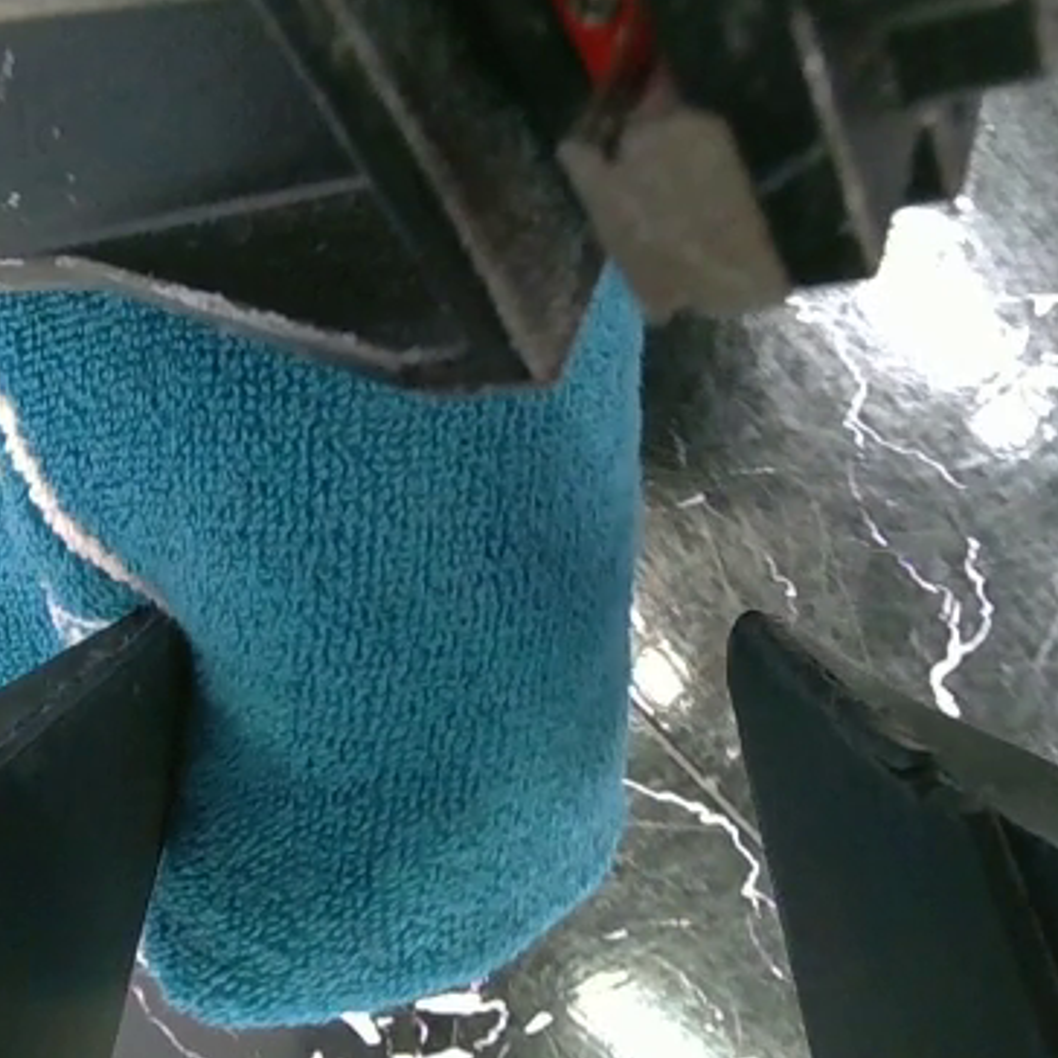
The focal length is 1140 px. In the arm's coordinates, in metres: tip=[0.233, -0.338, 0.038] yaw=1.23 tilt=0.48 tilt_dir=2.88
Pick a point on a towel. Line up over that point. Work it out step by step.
Towel: at (390, 568)
Spot straight below the gripper: (460, 645)
Gap right in the image ≈ -0.006 m
Gap up in the image ≈ 0.022 m
Image right, in the arm's axes = (cos(yaw), sin(yaw)) = (cos(1.23), sin(1.23)) = (0.334, 0.942)
Image up, in the arm's axes = (-sin(yaw), cos(yaw)) = (-0.942, 0.334)
Move = gap right · image right + gap up · image up = -0.006 · (0.334, 0.942) + 0.022 · (-0.942, 0.334) = (-0.023, 0.002) m
Goal = tip + move = (0.233, -0.338) + (-0.023, 0.002) = (0.210, -0.336) m
Length of the move = √((-0.023)² + 0.002²) = 0.023 m
Lined up before the move (within 0.02 m)? 0.023 ≥ 0.02, so no
